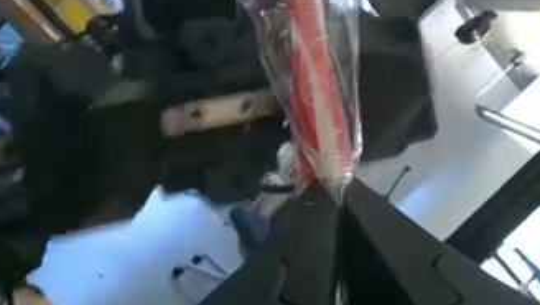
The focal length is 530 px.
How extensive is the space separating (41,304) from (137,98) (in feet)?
2.122

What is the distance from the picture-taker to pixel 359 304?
85 millimetres

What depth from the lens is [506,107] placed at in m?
4.359

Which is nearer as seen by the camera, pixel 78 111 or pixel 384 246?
pixel 384 246

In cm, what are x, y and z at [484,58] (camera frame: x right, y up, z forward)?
(187.5, 82.0, 451.5)

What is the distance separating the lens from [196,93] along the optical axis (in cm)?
19.6

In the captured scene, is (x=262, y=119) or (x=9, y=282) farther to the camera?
(x=9, y=282)

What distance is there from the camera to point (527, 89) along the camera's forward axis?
423.0cm

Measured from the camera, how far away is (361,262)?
0.271ft

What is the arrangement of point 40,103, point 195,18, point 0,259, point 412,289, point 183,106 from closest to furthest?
point 412,289, point 40,103, point 183,106, point 195,18, point 0,259

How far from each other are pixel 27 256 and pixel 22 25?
132.5cm

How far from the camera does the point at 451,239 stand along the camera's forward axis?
0.587 metres

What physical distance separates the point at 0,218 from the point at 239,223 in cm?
320.9

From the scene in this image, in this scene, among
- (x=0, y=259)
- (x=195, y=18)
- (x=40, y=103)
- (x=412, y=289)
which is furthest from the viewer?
(x=0, y=259)

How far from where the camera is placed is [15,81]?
0.566 ft

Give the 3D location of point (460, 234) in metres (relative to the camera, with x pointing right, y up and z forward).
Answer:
(0.209, -0.090, 0.587)

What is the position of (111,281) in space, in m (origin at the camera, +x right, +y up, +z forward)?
(-0.812, -0.652, 2.834)

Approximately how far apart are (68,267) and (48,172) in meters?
2.704

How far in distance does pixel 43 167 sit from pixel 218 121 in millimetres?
61

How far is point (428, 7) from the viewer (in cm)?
459.1

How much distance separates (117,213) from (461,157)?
4659 mm

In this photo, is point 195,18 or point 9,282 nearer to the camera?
point 195,18

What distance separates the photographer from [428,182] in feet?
14.837
